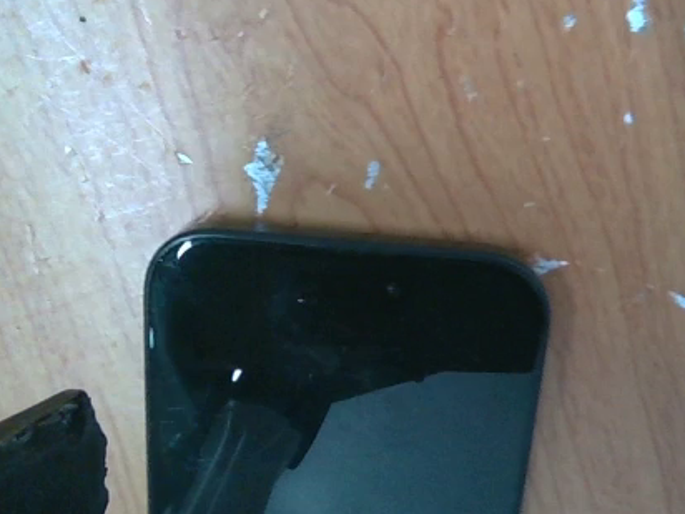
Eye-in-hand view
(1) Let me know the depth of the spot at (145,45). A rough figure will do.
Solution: 114mm
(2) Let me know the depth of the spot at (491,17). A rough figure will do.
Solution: 107mm
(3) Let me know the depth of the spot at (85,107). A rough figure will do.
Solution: 118mm
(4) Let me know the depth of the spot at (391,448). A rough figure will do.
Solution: 129mm
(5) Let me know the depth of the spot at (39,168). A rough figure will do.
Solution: 122mm
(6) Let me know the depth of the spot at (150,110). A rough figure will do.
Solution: 117mm
